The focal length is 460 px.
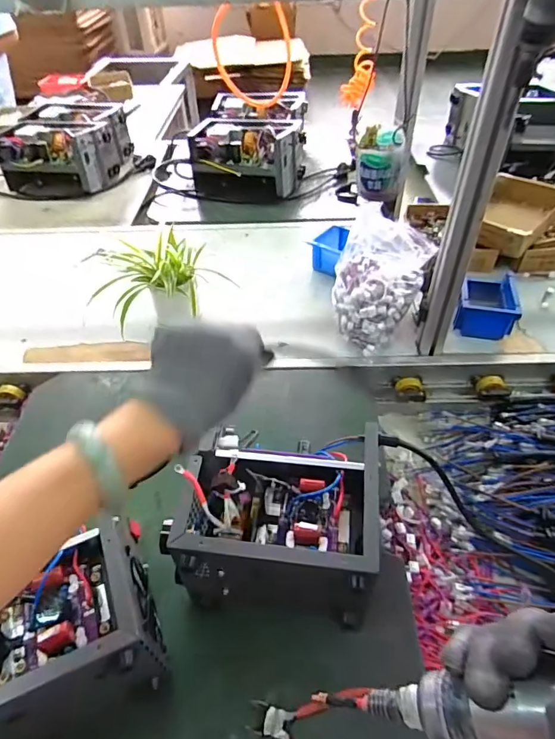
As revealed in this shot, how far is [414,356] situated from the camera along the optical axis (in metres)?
0.853

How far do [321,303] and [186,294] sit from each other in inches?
11.01

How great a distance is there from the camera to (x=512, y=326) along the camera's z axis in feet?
2.789

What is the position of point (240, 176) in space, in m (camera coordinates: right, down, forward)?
(-0.101, -0.525, 1.256)

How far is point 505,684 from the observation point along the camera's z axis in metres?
0.250

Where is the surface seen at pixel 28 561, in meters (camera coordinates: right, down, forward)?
(-0.165, 0.127, 0.306)

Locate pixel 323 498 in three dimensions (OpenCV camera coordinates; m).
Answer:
(0.052, 0.146, 0.522)

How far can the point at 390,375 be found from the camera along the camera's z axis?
854 mm

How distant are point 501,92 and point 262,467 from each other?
51.9 cm

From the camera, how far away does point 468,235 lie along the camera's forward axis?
67.9 cm

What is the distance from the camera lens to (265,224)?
1.247m

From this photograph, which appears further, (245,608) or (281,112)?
(281,112)

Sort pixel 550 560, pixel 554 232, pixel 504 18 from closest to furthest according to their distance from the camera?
pixel 504 18
pixel 550 560
pixel 554 232

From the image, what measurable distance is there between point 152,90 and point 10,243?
1350 mm

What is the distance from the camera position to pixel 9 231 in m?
1.250

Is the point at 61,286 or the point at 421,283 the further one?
the point at 61,286

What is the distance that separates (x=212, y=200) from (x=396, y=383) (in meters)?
0.792

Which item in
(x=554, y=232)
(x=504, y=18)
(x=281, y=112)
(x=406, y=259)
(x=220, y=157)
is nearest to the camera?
(x=504, y=18)

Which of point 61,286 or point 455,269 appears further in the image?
point 61,286

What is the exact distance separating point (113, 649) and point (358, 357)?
0.588 m

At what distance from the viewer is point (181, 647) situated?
53.3cm

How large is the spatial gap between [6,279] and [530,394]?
1.144 meters

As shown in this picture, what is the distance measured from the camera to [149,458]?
0.346 metres
